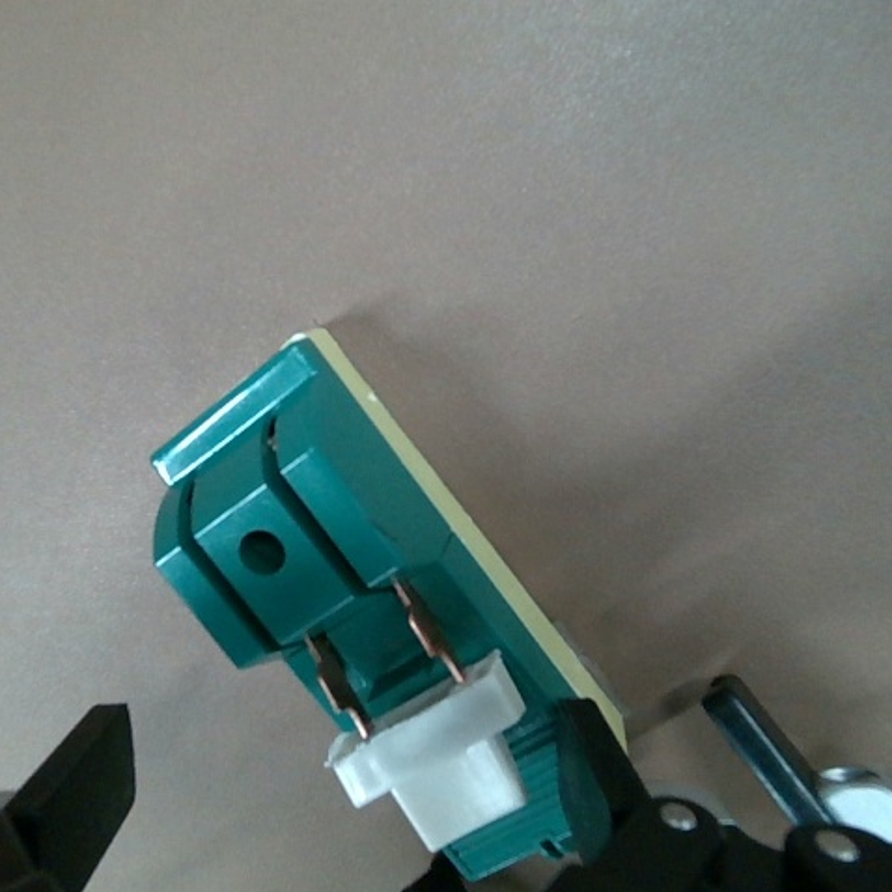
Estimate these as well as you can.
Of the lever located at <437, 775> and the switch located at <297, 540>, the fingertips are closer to the lever.
